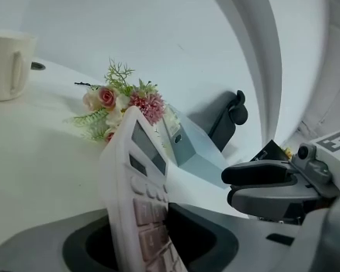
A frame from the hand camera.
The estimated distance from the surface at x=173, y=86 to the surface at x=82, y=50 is 16.8 inches.
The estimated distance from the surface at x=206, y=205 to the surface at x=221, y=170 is 4.3 inches.
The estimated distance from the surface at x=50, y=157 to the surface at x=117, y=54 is 17.2 inches.
